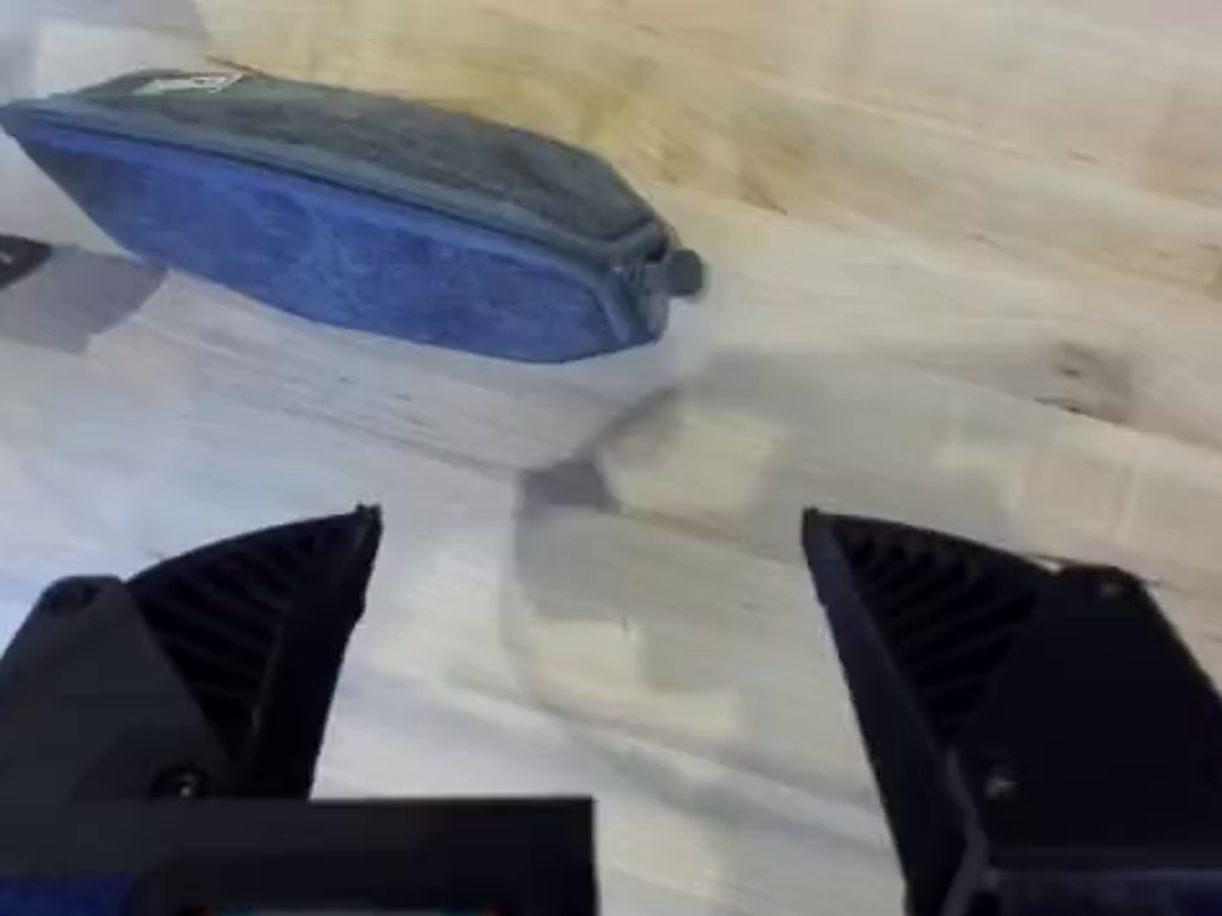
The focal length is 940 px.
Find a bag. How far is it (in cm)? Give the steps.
Location: (397, 217)
Opposite edges: (14, 138), (701, 281)
Span in the image = √((701 - 14)² + (281 - 138)²) = 702 px
Actual span ≈ 25.4 cm
Depth = focal length × actual span / span in the image = 940 × 25.4 / 702 = 34.0 cm
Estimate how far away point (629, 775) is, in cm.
40.0
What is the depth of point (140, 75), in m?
0.390
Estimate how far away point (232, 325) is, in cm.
40.3
